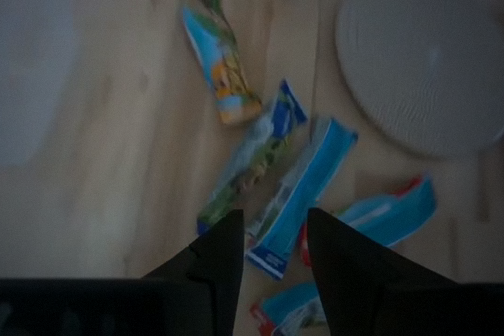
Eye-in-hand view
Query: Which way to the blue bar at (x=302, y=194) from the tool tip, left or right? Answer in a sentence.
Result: The answer is right.
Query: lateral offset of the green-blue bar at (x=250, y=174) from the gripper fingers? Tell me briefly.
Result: Should be 1.1 cm to the left.
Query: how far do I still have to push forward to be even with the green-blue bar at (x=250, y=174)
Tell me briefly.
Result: Still 9.8 cm.
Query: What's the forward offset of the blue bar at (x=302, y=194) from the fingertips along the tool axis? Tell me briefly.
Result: 10.3 cm from the fingertips.
